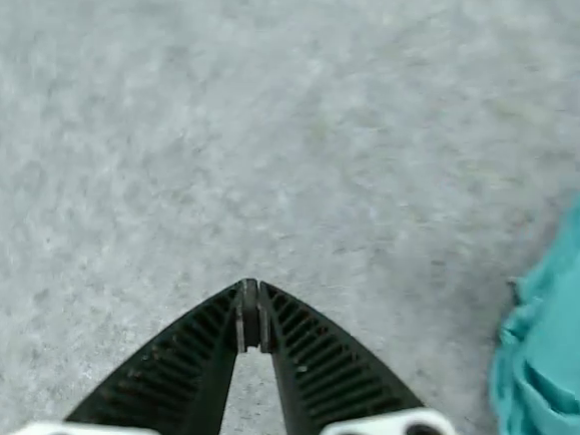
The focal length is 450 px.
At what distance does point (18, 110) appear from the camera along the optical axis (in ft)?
0.85

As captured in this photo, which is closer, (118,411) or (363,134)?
(118,411)

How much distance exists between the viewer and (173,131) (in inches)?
9.89

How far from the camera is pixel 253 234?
247mm

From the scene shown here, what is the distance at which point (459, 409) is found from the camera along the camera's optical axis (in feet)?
0.77

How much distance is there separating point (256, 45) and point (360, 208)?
10.4 cm

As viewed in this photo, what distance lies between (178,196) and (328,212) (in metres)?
0.08

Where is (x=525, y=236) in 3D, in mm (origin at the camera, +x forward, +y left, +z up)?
(232, -117, -9)

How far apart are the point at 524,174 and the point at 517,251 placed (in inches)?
1.51

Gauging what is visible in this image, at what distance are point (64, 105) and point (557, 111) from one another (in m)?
0.26

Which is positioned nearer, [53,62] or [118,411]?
[118,411]

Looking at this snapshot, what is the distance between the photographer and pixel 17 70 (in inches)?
10.19

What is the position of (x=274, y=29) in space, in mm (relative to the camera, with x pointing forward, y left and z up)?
(247, 8, 101)

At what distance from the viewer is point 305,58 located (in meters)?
0.24

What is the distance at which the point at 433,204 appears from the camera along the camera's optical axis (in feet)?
0.78

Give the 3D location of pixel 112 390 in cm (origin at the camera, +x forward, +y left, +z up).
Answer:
(8.6, 3.4, -3.3)

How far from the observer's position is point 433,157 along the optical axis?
238 millimetres

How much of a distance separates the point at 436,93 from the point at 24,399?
0.927 feet

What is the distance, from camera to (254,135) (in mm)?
248

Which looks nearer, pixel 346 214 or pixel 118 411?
pixel 118 411

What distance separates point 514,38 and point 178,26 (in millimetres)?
176
